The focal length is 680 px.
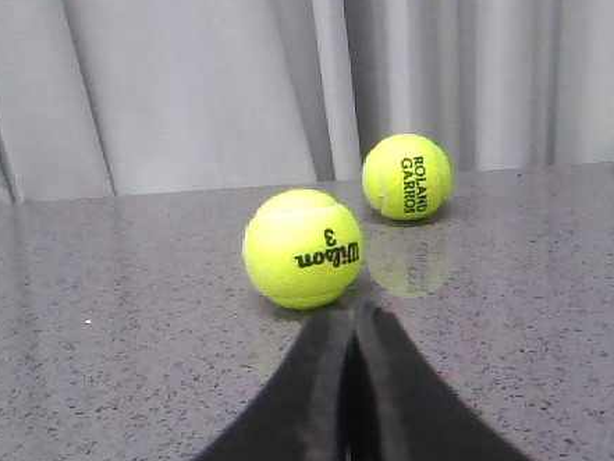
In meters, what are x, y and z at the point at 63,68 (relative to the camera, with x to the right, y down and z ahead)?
(-0.221, -0.147, 0.633)

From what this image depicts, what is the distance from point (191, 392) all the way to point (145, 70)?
0.394 m

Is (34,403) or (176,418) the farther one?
(34,403)

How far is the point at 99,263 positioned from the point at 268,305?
0.531 ft

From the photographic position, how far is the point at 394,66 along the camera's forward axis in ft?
2.082

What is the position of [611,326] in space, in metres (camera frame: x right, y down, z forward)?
(0.155, 0.049, 0.343)

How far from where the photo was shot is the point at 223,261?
0.484 m

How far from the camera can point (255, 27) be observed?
61.8 centimetres

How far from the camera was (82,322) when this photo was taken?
1.354ft

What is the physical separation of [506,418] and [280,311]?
0.154 meters

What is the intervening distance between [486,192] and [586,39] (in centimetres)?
18.3

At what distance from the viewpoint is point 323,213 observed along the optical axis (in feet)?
1.218

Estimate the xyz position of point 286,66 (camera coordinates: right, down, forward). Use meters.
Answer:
(-0.020, -0.155, 0.639)

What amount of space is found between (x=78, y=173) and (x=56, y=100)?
71mm

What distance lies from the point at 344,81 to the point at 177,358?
360mm

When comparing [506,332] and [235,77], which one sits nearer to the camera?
[506,332]

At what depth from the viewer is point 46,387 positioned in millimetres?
345

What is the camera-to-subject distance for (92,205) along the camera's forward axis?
2.151 ft

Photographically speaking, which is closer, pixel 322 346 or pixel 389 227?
pixel 322 346

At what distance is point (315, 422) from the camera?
0.265 ft

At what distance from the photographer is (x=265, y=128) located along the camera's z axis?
0.653 m

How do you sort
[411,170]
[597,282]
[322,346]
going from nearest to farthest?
[322,346] < [597,282] < [411,170]

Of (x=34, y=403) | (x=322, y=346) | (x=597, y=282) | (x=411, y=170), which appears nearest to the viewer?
(x=322, y=346)
